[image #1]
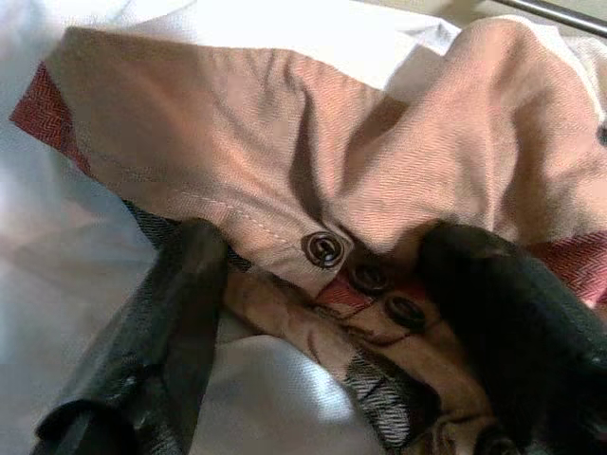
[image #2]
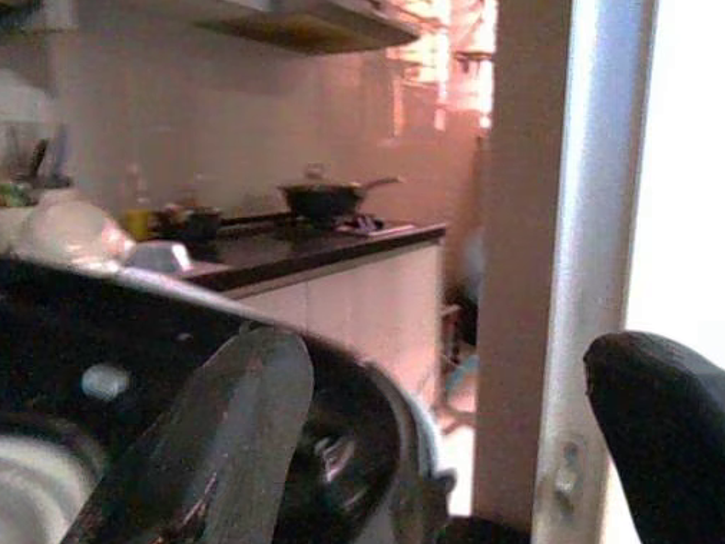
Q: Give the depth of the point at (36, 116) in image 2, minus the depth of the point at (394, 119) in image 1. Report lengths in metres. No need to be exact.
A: 1.04
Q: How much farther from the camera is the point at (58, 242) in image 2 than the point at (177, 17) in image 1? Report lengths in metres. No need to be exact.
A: 1.00
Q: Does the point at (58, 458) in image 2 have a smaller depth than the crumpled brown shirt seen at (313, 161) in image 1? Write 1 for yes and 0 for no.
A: 0
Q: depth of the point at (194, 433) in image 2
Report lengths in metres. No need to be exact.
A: 0.07
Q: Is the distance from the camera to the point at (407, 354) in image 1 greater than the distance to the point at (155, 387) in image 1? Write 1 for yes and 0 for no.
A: 1
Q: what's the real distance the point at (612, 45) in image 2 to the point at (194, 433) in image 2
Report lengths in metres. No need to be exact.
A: 0.32
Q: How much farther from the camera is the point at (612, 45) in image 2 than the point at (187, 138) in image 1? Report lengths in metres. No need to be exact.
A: 0.22
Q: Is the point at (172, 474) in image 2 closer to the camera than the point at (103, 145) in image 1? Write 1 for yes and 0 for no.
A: 1
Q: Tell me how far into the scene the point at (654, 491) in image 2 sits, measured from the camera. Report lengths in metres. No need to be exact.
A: 0.08
